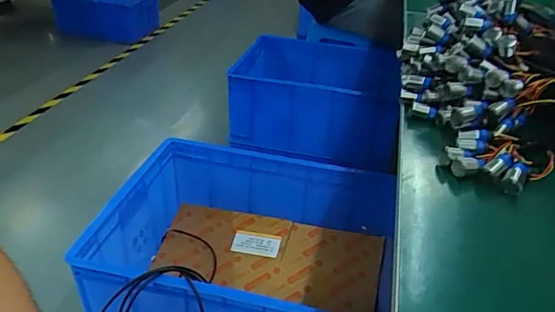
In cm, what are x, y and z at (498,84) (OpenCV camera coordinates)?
(25.9, -8.5, 55.7)

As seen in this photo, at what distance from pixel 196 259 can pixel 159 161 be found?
0.221 meters

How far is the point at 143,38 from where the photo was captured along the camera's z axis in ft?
9.041

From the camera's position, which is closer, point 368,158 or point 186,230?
point 186,230

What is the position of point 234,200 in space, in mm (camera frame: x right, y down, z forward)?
(-98, 101, 1072)

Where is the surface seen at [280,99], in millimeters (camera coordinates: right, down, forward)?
(10, -162, 1370)

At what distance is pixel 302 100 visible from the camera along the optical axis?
1.369 meters

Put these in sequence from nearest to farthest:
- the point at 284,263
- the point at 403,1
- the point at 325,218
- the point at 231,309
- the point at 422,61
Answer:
the point at 422,61, the point at 231,309, the point at 284,263, the point at 325,218, the point at 403,1

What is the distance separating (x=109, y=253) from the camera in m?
0.851

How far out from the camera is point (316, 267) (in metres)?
0.930

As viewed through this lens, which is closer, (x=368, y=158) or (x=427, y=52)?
(x=427, y=52)

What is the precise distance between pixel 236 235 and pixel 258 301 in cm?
31.7

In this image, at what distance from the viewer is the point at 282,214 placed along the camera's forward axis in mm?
1058

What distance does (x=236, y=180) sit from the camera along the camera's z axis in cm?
105.9

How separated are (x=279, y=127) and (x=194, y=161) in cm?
42.5

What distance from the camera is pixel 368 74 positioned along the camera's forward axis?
4.890ft

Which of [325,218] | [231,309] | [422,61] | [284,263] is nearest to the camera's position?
[422,61]

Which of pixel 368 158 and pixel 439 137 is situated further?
pixel 368 158

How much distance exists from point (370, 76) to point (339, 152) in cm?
28.4

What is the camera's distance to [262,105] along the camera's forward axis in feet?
4.622

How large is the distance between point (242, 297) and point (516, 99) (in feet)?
1.488

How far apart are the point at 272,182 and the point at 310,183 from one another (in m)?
0.086

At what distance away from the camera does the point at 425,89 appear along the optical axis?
24.14 inches
